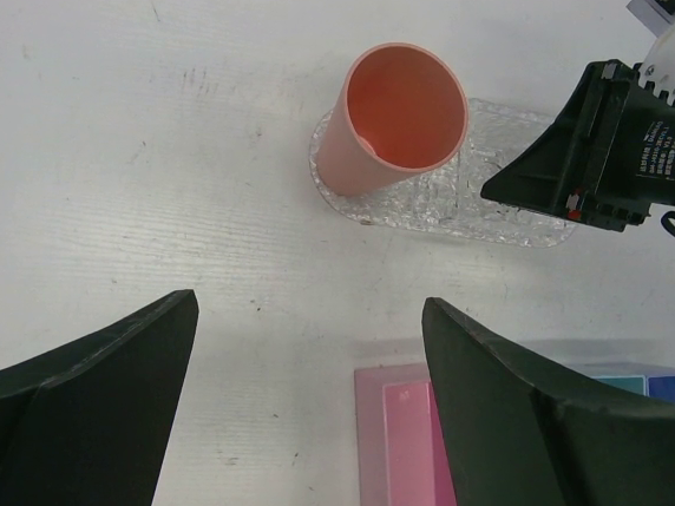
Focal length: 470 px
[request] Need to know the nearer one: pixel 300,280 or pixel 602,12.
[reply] Pixel 300,280 is nearer the lens.
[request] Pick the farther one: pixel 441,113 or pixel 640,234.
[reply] Pixel 640,234, I'd say.
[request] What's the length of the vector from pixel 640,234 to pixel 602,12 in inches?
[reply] About 10.0 inches, straight-line.
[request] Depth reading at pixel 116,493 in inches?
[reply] Close to 3.7 inches.
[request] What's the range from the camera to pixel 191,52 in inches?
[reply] It's about 15.5 inches away.
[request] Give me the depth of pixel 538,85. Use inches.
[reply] The depth is 19.4 inches.
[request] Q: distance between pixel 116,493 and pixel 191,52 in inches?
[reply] Estimated: 15.1 inches.
